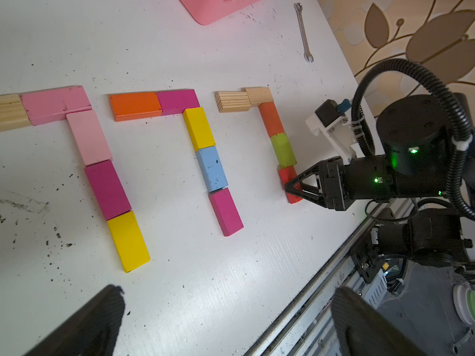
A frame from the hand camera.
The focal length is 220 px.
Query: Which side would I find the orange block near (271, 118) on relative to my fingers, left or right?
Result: Right
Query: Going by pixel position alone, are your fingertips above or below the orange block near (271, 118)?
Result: Below
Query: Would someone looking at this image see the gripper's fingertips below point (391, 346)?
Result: No
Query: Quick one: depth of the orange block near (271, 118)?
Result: About 0.408 m
